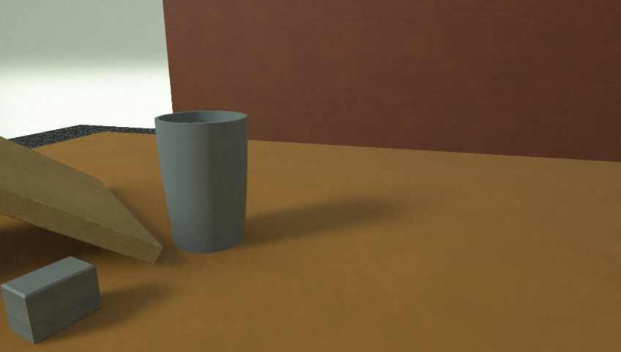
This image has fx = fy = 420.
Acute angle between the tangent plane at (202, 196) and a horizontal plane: 86 deg
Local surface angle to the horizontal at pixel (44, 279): 0 deg
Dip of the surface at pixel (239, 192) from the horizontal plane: 86 deg
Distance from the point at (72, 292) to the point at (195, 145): 0.092 metres
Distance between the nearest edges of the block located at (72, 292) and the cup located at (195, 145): 0.061 metres
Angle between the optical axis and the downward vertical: 74 deg
